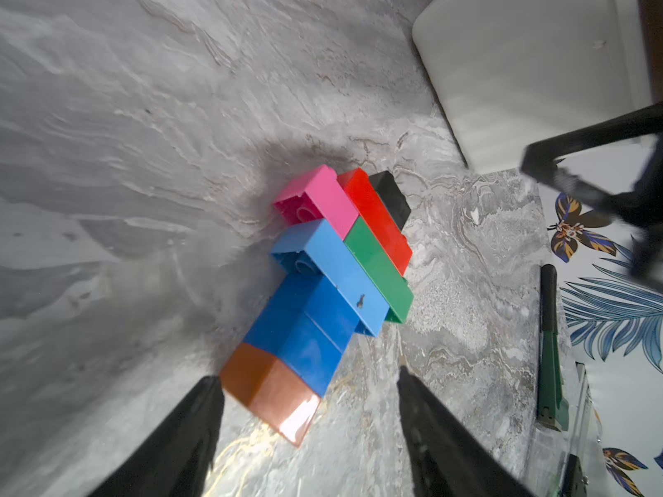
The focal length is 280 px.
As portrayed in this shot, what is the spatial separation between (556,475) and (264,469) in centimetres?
50.3

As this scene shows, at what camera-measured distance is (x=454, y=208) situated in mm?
286

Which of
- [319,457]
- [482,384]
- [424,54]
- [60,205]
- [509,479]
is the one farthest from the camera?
[482,384]

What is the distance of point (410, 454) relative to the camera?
3.87 inches

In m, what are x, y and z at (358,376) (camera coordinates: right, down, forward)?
(0.016, 0.075, 0.180)

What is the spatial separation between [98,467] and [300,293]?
0.297 ft

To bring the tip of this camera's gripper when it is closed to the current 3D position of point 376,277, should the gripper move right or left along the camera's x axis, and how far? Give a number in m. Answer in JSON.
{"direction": "right", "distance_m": 0.030}

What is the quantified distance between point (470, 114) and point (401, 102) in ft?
0.297

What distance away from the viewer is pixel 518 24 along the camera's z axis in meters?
0.222

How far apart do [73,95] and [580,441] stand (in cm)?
78.8

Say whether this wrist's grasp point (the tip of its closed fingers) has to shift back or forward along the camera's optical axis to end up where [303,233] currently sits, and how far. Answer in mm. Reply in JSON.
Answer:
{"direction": "forward", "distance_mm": 34}

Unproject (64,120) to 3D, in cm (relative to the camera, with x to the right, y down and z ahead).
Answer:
(-9.5, -4.2, 9.0)

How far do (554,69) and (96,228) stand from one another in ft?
1.094

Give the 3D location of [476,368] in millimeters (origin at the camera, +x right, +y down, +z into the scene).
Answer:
(142, 111, 292)

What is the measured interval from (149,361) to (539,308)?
0.524 m

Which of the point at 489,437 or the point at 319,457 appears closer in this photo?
the point at 319,457

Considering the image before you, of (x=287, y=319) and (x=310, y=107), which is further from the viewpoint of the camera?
(x=310, y=107)

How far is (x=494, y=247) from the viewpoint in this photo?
0.349 metres

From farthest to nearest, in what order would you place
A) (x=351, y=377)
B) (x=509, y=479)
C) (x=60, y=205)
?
(x=351, y=377) → (x=60, y=205) → (x=509, y=479)

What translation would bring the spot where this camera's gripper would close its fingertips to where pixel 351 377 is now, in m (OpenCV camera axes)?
(0.018, 0.028, 0.079)

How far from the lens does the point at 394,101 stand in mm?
229

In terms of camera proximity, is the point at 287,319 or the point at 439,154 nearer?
the point at 287,319

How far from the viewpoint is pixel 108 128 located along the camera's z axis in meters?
0.099

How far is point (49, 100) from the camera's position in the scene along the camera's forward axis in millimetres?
88

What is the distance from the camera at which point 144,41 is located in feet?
0.354

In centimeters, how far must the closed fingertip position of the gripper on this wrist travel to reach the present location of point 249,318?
5.1

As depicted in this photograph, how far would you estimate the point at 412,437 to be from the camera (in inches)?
3.84
